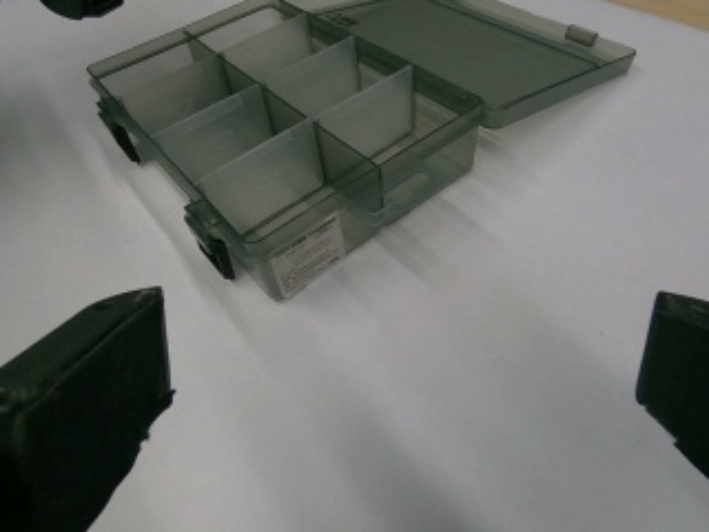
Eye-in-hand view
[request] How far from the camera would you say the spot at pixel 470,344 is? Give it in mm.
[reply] It's 195 millimetres away.
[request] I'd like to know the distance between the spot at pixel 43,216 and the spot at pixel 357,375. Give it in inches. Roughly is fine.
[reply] Looks like 8 inches.
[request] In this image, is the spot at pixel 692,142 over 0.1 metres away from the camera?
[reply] yes
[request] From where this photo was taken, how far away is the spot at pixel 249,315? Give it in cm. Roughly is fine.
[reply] About 21 centimetres from the camera.
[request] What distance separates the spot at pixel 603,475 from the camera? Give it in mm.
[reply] The spot at pixel 603,475 sits about 160 millimetres away.
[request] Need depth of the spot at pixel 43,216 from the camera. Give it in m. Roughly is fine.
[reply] That's 0.27 metres.
